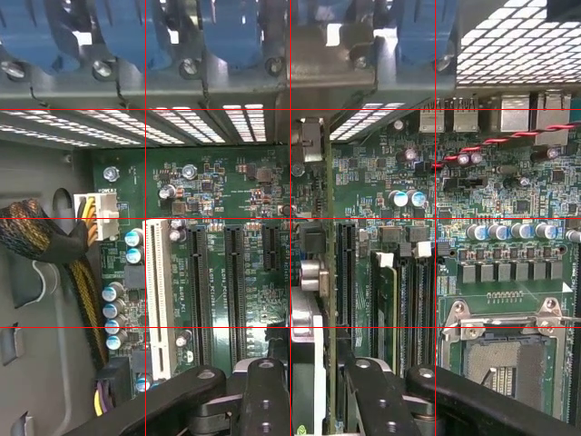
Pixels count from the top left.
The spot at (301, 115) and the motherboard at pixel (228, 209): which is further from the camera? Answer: the motherboard at pixel (228, 209)
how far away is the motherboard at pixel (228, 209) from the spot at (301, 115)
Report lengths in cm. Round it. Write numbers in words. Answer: nine centimetres
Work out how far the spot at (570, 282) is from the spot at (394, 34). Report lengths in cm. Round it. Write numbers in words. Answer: twenty-one centimetres
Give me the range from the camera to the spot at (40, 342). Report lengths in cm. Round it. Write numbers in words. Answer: sixteen centimetres
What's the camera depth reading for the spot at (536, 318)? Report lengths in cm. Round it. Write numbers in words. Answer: twenty-one centimetres
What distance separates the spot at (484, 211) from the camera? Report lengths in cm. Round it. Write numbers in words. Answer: twenty centimetres
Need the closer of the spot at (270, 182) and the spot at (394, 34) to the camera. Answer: the spot at (394, 34)
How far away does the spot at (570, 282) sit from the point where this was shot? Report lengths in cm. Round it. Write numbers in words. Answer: twenty-one centimetres
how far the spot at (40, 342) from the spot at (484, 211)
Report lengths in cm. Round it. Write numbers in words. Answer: twenty-three centimetres
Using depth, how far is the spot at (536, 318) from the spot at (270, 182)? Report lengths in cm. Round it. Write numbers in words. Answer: seventeen centimetres
